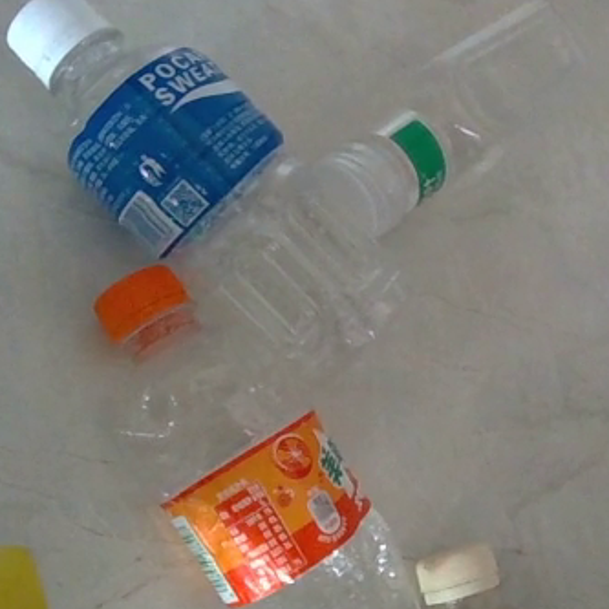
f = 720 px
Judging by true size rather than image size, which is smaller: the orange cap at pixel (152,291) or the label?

orange cap

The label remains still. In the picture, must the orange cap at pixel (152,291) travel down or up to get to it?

up

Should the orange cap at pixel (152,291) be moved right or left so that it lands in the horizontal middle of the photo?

right

